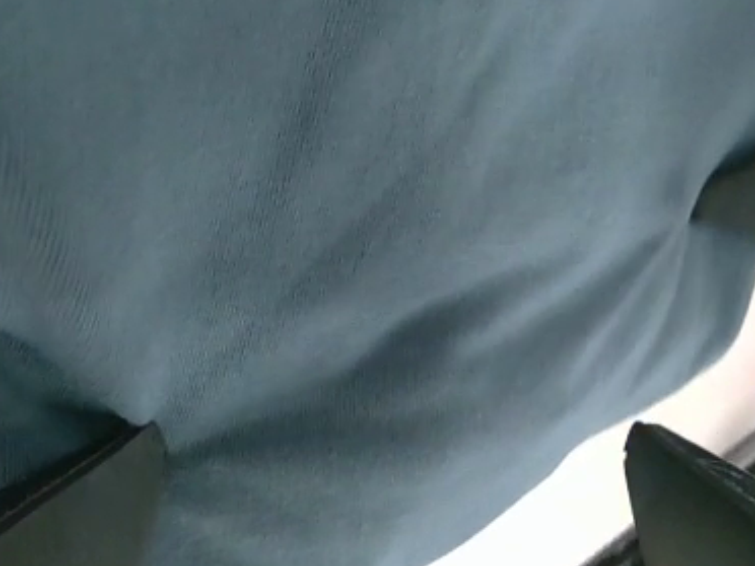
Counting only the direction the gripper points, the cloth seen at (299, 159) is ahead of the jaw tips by 1 in.
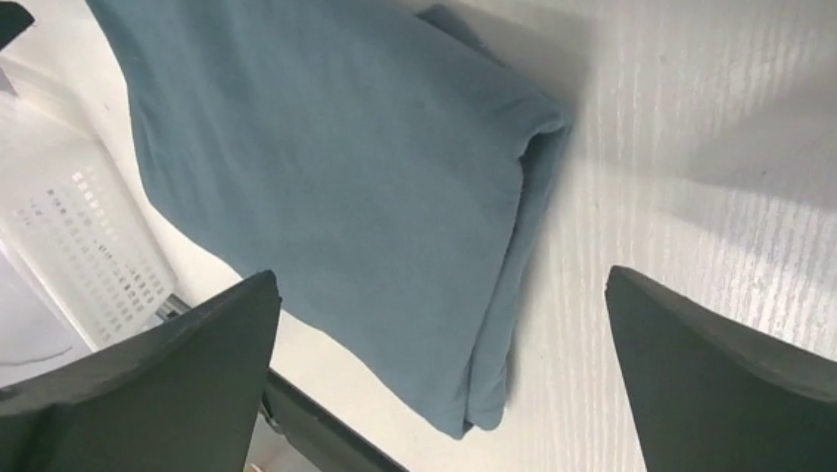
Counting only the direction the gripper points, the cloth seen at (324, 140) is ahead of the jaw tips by 4 in.
